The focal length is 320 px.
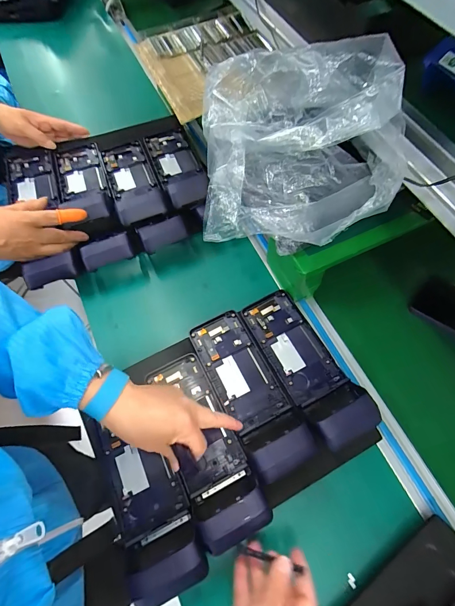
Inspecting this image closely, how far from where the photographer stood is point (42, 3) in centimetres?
83.8

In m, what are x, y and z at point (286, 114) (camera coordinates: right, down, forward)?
(0.061, -0.196, 0.333)

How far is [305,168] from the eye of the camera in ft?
1.283

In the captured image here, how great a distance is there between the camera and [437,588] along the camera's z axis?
0.344 metres

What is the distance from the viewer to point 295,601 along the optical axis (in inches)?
12.21

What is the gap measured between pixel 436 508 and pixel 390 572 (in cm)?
9.1

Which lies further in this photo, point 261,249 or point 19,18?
point 19,18

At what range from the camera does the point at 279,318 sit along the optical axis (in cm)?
48.7

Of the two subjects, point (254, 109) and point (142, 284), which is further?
point (142, 284)

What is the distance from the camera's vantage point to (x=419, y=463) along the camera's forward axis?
41.2 centimetres

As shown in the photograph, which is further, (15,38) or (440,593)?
(15,38)

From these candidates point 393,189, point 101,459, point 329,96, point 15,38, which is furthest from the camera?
point 15,38

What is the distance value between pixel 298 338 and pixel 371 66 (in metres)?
0.324

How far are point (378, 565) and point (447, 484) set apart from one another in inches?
7.70

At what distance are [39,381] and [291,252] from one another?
316 mm

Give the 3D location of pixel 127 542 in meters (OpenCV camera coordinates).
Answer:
(-0.112, 0.269, 0.362)

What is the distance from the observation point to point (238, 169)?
1.307ft

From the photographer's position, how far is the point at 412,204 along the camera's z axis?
0.448m

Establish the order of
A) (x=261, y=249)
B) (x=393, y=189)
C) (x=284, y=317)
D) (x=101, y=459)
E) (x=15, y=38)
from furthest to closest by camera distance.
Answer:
1. (x=15, y=38)
2. (x=261, y=249)
3. (x=284, y=317)
4. (x=101, y=459)
5. (x=393, y=189)

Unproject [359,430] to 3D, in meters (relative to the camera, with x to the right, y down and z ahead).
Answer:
(0.157, 0.152, 0.382)

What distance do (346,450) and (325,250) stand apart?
0.850 ft

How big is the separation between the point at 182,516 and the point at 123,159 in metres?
0.588

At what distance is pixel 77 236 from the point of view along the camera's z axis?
518 millimetres
